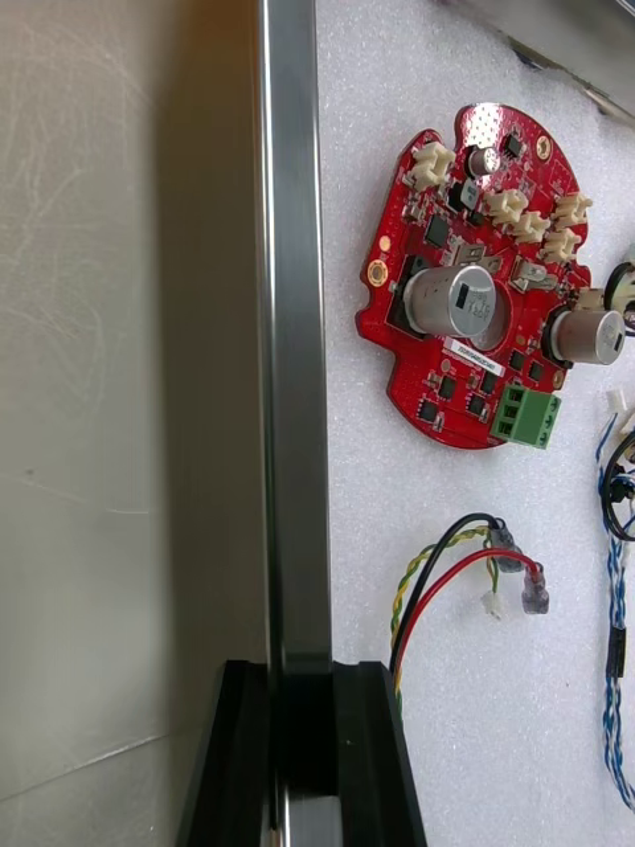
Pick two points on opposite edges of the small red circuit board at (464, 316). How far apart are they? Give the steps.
Real span ≈ 11.4 cm
Opposite edges: (433, 437), (519, 112)
Apparent span = √((519 − 433)² + (437 − 112)²) = 336 px
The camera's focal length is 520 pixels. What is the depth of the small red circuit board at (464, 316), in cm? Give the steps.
Depth = focal length × real span ÷ apparent span = 520 × 11.4 ÷ 336 = 17.6 cm
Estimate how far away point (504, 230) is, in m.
0.172
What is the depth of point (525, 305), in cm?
18.0
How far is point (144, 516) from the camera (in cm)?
11.9
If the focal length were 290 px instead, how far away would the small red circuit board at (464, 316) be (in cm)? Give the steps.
Depth = focal length × real span ÷ apparent span = 290 × 11.4 ÷ 336 = 9.8 cm
